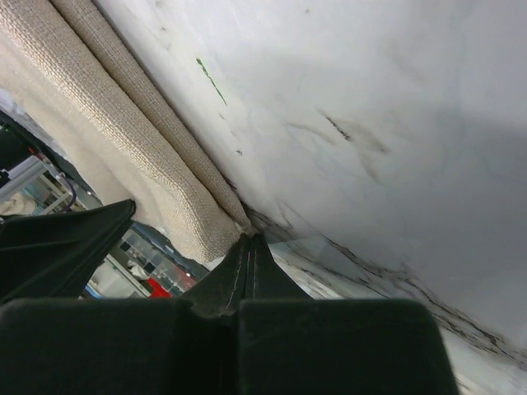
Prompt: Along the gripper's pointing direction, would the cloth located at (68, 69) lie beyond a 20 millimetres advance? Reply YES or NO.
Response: NO.

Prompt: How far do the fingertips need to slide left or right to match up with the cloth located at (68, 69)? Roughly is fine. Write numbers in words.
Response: Fifty-one millimetres to the left.

